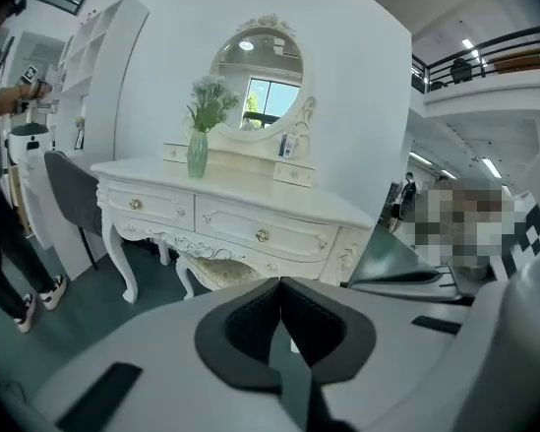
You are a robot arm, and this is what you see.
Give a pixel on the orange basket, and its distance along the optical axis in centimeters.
not found
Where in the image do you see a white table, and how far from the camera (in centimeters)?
244,225, 39 cm
